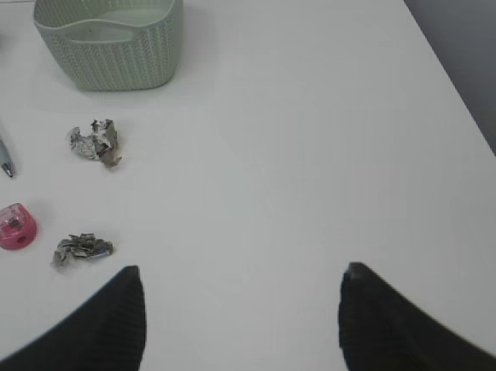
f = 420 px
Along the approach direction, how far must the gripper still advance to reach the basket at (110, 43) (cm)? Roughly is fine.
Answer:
Roughly 37 cm
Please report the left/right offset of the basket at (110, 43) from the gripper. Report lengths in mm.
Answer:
Left: 128 mm
